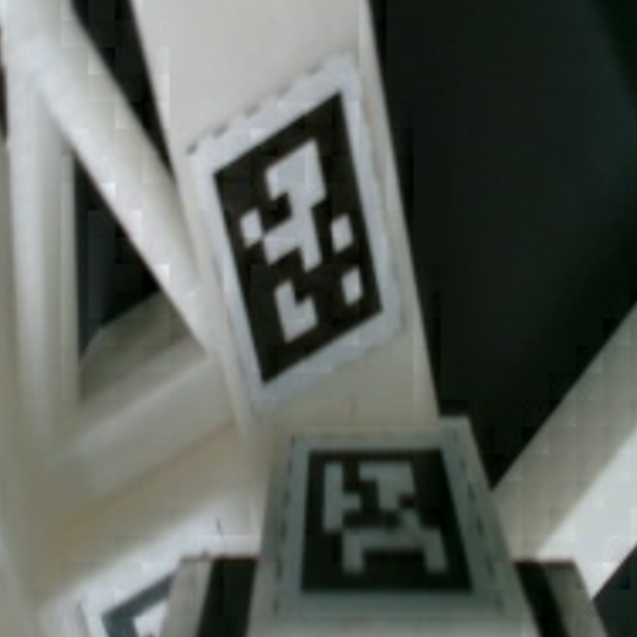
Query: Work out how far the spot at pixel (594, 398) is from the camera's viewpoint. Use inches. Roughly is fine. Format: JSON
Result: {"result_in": 7}
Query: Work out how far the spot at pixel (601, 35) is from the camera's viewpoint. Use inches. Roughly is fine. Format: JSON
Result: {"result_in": 6}
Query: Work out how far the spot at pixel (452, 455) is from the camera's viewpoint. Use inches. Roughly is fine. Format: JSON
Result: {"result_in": 3}
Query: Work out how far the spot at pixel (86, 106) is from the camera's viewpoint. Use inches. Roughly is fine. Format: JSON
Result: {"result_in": 3}
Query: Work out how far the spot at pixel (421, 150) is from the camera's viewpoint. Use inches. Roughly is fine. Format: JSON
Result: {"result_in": 7}
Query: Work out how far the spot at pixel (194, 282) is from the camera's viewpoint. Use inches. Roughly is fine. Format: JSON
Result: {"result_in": 4}
